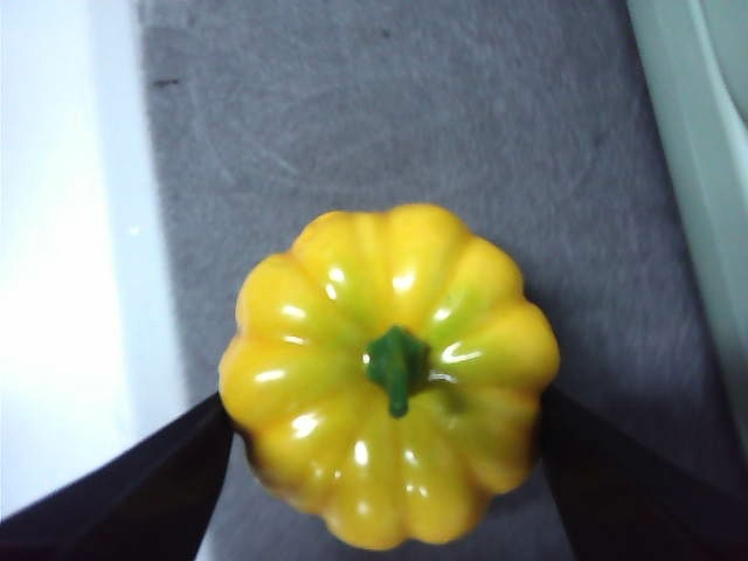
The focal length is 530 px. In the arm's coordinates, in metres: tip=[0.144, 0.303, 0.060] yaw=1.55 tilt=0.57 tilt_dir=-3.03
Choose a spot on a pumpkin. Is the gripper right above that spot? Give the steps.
Pumpkin: pixel (388, 372)
Where the gripper would land: (387, 405)
Error right in the picture ≈ 0.002 m
Error up in the picture ≈ 0.007 m
Picture right, in the arm's axes = (cos(yaw), sin(yaw)) = (cos(1.55), sin(1.55)) = (0.021, 1.000)
Picture up, in the arm's axes = (-sin(yaw), cos(yaw)) = (-1.000, 0.021)
Move = error right · picture right + error up · picture up = 0.002 · (0.021, 1.000) + 0.007 · (-1.000, 0.021) = (-0.007, 0.002) m
Target = tip + move = (0.144, 0.303) + (-0.007, 0.002) = (0.137, 0.305) m
Length of the move = √((-0.007)² + 0.002²) = 0.007 m
Lined up (within 0.02 m)? 0.007 < 0.02, so yes
